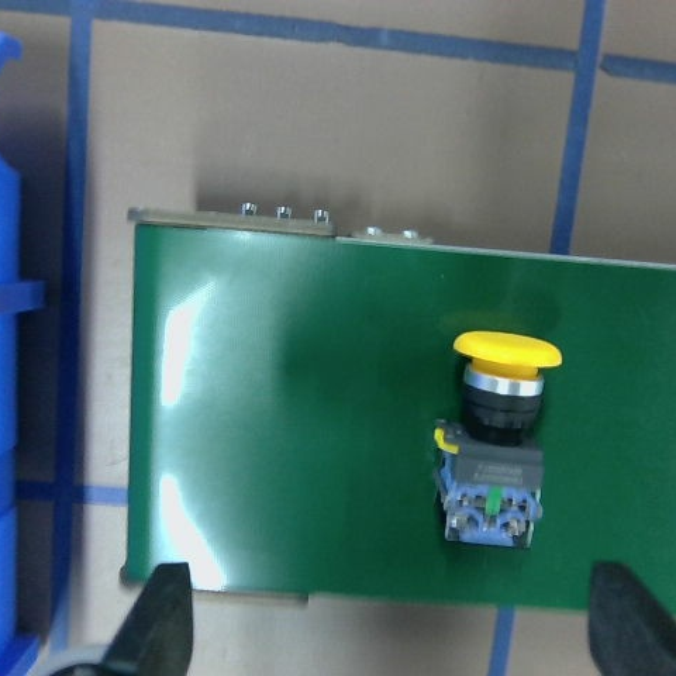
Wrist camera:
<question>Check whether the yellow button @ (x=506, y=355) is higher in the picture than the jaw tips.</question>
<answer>Yes.</answer>
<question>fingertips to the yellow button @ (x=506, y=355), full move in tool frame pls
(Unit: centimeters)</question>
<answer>4.9 cm right, 4.1 cm up and 9.7 cm forward.</answer>
